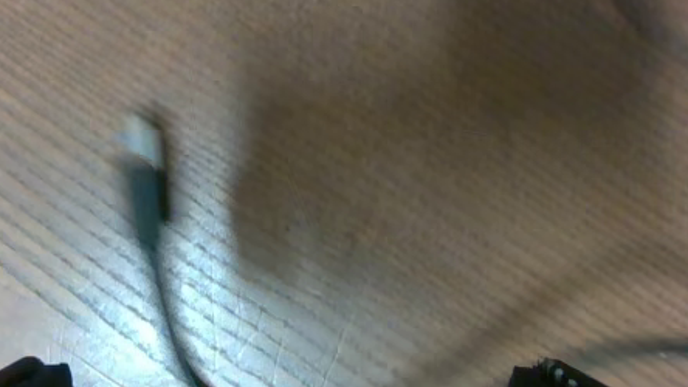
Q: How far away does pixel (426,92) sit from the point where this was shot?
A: 6.7 inches
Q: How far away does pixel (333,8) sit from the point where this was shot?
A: 6.5 inches
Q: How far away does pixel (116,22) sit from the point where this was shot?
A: 6.3 inches
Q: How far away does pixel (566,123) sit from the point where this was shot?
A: 6.8 inches
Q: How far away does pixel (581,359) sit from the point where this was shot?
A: 7.1 inches
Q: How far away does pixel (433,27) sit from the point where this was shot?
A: 6.6 inches
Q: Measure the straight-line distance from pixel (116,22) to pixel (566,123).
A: 6.0 inches
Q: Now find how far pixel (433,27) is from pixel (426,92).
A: 0.8 inches
